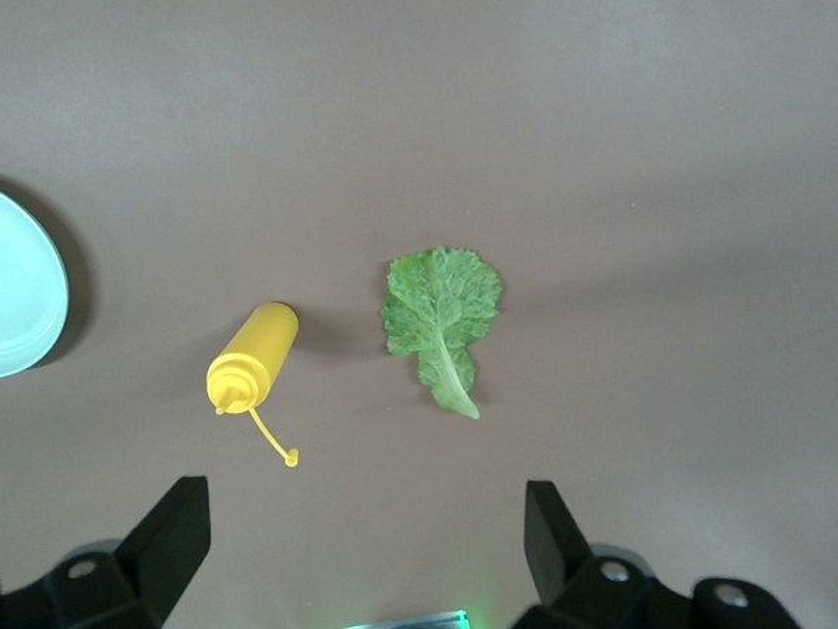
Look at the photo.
fingertips to the lettuce leaf along approach axis = 35.2cm
TCP correction for the lettuce leaf = 4.5cm right and 0.1cm up
